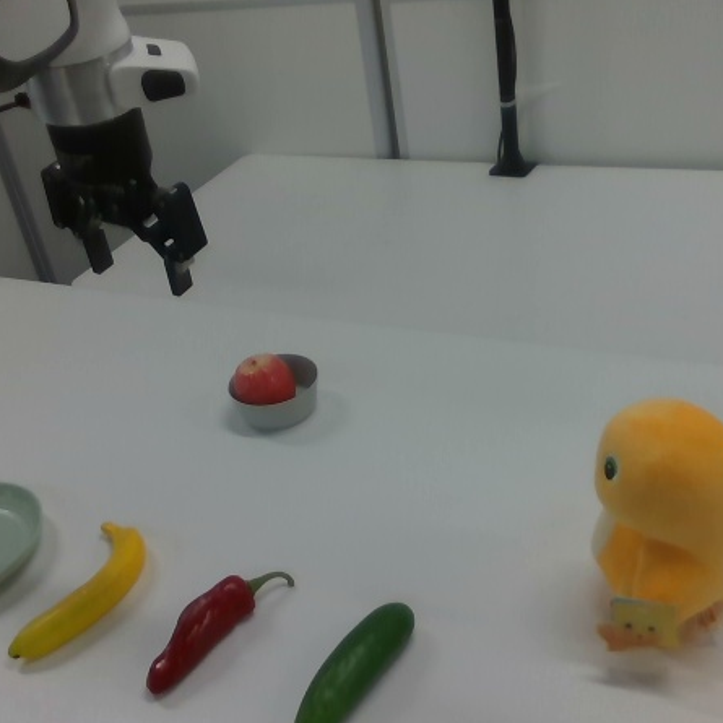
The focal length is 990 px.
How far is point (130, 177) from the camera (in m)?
0.795
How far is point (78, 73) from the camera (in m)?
0.724
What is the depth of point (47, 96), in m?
0.736
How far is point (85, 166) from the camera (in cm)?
77.8
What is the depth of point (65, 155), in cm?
77.9
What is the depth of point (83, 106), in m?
0.740
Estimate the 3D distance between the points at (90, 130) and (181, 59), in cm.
9.0
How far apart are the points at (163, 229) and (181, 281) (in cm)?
4.9
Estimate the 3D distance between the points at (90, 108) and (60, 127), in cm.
5.1
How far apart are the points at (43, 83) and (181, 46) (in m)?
0.118
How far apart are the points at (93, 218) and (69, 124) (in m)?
0.117
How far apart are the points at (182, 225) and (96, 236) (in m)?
0.122
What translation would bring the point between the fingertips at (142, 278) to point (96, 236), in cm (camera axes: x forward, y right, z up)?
-0.3, -4.0, 3.8
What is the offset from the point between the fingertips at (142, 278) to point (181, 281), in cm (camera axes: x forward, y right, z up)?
-3.6, 4.2, -0.6
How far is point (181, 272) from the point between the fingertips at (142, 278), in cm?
6.2
